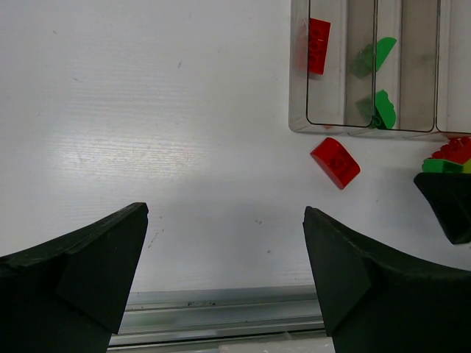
In image pixel coordinates, with x growing rightward, does the red lego near (331, 154) have a larger x value than the green lego near (432, 165)?
No.
From the camera's view, a person staring at the red lego near (331, 154) hears 'look at the green lego near (432, 165)'. Which way do they turn, left or right?
Right.
